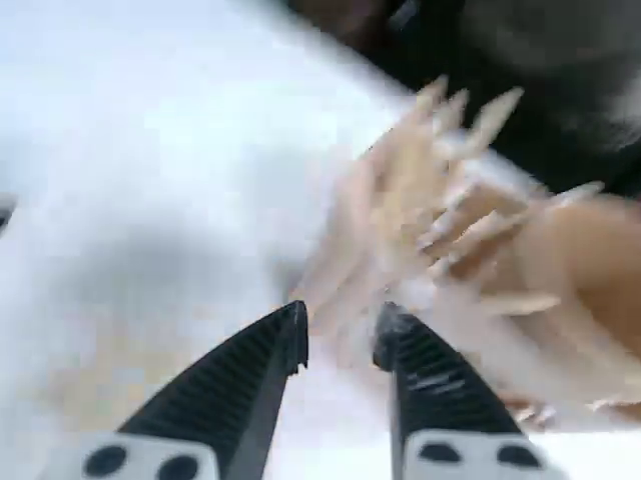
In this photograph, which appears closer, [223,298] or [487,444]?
[487,444]

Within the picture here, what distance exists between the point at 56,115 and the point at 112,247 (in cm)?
12.6

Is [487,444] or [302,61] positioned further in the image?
[302,61]

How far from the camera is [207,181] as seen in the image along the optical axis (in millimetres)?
355

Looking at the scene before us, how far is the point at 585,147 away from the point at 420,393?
0.637 meters

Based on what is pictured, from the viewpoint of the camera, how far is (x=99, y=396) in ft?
0.853

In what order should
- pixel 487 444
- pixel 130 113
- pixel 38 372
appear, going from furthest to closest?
pixel 130 113 → pixel 38 372 → pixel 487 444

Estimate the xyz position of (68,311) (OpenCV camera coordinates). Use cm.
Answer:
(-16.0, 4.4, 27.7)

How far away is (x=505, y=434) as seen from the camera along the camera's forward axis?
0.083m

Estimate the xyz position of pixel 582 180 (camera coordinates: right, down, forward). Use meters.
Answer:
(0.361, -0.086, 0.648)

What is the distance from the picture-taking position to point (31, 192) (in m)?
0.310

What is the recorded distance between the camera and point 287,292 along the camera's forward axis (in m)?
0.324

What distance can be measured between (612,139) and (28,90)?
65.5 cm

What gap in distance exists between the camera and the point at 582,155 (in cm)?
62.5

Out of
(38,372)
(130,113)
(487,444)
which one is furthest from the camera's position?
(130,113)

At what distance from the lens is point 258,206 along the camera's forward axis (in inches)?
14.02

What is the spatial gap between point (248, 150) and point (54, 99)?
154 mm

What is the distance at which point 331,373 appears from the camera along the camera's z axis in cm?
30.1

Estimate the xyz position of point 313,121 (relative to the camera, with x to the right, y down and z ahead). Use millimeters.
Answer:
(-15, -111, 423)

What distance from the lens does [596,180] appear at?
2.108 feet

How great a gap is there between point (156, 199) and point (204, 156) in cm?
5.7

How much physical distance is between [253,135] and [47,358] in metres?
0.229

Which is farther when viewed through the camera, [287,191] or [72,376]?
[287,191]
